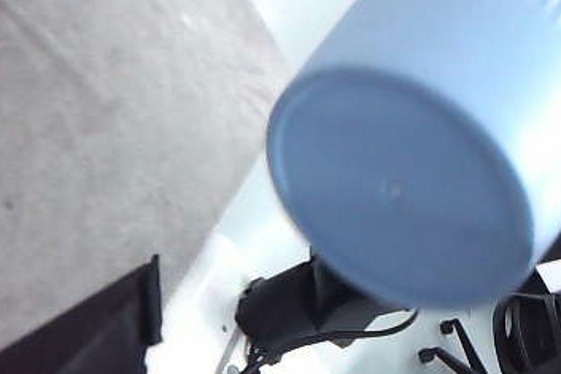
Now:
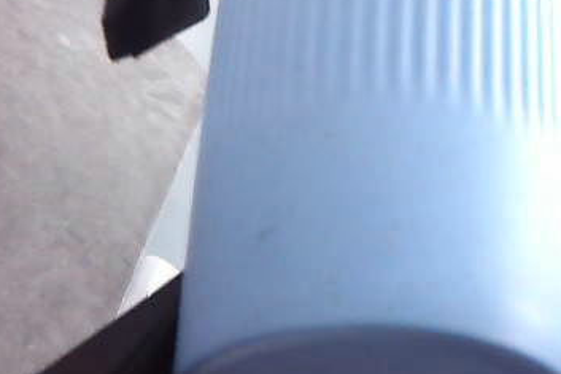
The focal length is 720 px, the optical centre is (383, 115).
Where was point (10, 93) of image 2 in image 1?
[134, 54]
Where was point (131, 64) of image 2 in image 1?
[237, 54]
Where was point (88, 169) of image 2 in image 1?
[183, 140]
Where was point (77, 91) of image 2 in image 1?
[187, 68]
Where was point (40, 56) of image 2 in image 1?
[163, 28]
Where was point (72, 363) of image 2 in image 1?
on the gripper
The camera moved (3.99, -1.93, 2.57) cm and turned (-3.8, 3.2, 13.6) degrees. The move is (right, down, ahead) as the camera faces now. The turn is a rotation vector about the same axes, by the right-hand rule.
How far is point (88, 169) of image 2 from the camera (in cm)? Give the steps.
Same point in image 1: (183, 140)
Lens distortion: small
Without the rotation = (183, 140) rotated by (3.8, -3.2, -13.6) degrees = (146, 145)
Disparity in x = 146 - 88 = 58 px
Pixels from centre = 146 - 383 = -237 px
Depth = (focal length × move right - pixels from centre × move ahead) / disparity = (720 × 3.99 - (-237) × 2.57) / 58 = (2872.8 - (-609.09)) / 58 = 3481.89 / 58 = 60.0 cm
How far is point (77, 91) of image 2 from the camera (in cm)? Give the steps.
Same point in image 1: (187, 68)
Lens distortion: small
Without the rotation = (187, 68) rotated by (3.8, -3.2, -13.6) degrees = (131, 72)
Disparity in x = 131 - 77 = 54 px
Pixels from centre = 131 - 383 = -252 px
Depth = (focal length × move right - pixels from centre × move ahead) / disparity = (720 × 3.99 - (-252) × 2.57) / 54 = (2872.8 - (-647.64)) / 54 = 3520.44 / 54 = 65.2 cm
